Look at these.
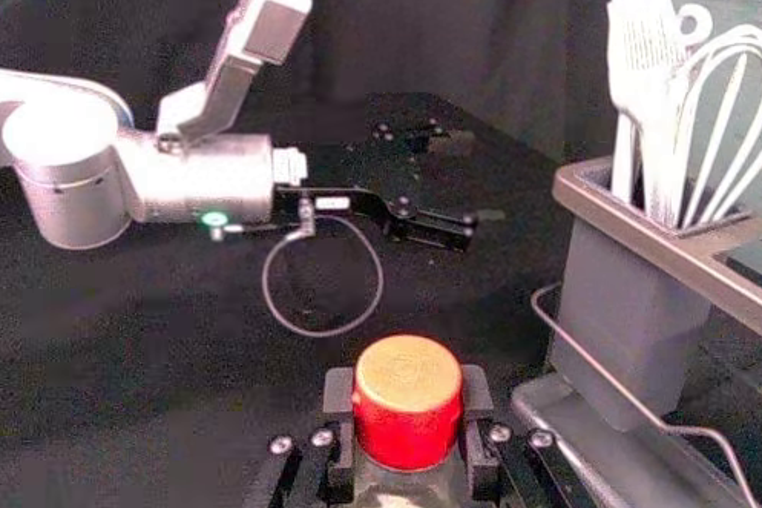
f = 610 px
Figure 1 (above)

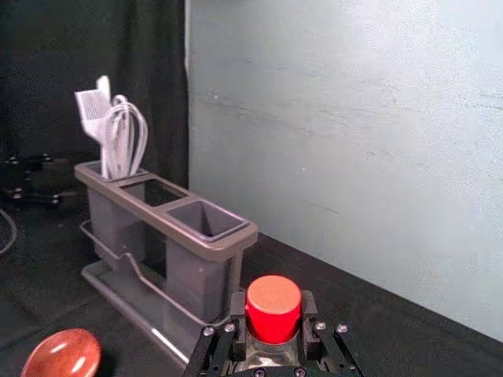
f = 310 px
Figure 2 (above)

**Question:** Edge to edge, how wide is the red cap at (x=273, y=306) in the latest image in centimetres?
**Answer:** 2.5 cm

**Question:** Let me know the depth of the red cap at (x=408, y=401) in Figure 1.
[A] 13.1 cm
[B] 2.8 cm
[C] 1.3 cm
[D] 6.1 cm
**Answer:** [A]

